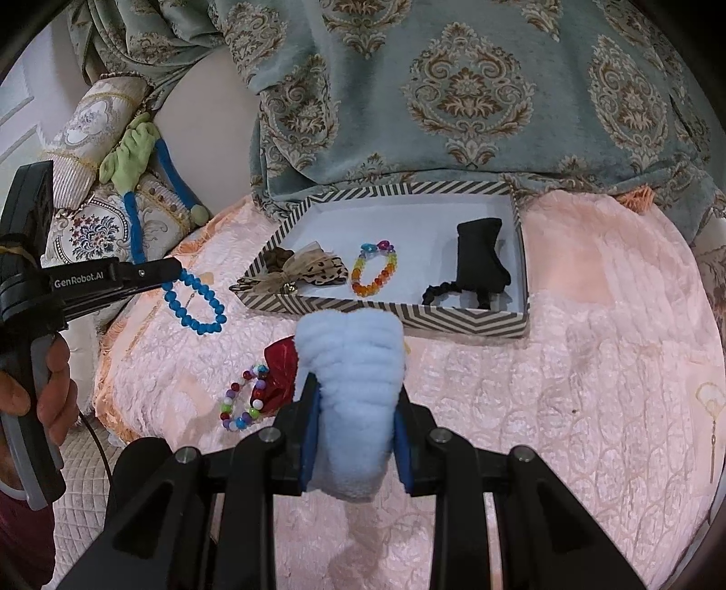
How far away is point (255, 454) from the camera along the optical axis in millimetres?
69

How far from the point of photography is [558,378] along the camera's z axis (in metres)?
0.170

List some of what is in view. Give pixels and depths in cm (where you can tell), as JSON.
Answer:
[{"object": "multicolour bead bracelet", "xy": [245, 404]}, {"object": "rainbow bracelet", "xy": [375, 270]}, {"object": "fluffy light-blue scrunchie", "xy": [352, 354], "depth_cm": 11.1}, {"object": "box", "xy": [409, 318]}, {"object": "blue bracelet", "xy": [195, 300]}, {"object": "red scrunchie", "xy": [279, 368], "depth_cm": 24.6}]

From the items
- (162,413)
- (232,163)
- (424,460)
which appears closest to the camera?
(424,460)

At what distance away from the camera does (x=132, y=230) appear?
2.023 feet

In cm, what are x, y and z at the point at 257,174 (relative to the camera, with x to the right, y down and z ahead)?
(-20.3, -29.6, 53.1)

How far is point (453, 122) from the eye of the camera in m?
0.337

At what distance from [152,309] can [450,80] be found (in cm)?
70.0

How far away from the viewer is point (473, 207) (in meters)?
0.341

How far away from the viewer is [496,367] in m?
0.200

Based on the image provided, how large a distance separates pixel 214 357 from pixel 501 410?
31.0 cm

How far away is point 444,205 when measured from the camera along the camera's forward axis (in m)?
0.363

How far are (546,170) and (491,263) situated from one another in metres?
0.245

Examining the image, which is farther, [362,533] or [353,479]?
[362,533]

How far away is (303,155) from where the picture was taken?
47.1 cm

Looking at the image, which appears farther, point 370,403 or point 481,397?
point 481,397

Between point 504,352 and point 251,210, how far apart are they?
1.937ft

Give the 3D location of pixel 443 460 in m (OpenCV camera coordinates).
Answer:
(0.027, 0.043, 0.069)
